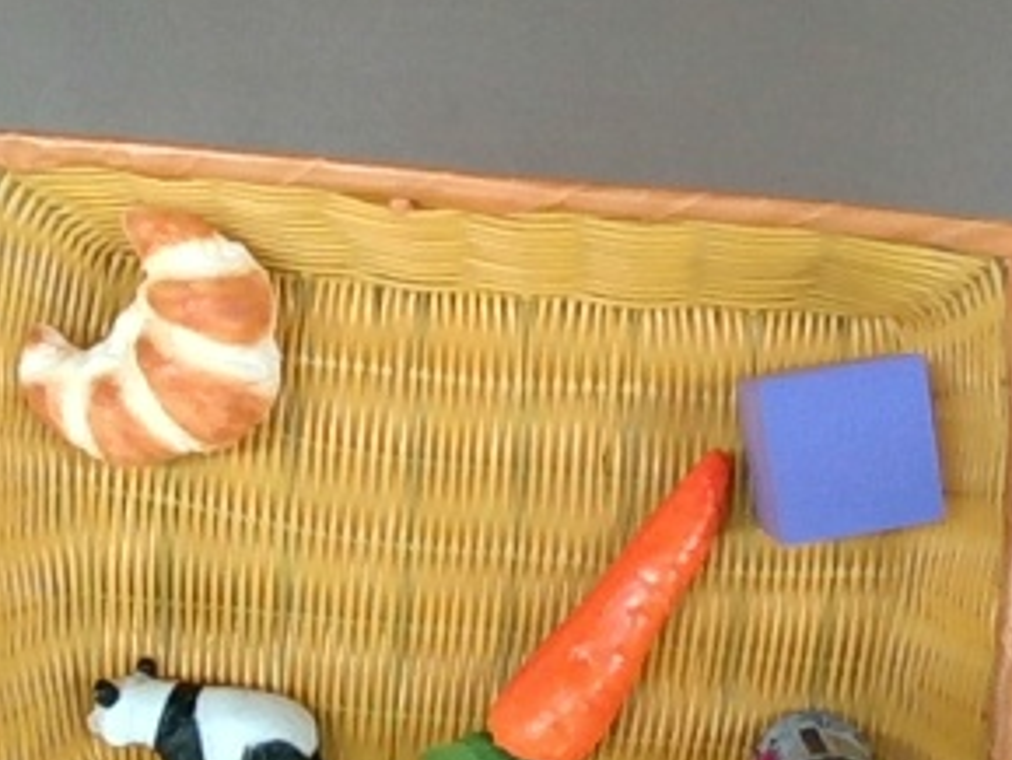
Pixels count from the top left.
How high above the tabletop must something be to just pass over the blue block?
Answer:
70 mm
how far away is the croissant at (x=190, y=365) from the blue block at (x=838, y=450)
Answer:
236 mm
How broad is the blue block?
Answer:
67 mm
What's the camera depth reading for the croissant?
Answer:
493 mm
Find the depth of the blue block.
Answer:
483 mm
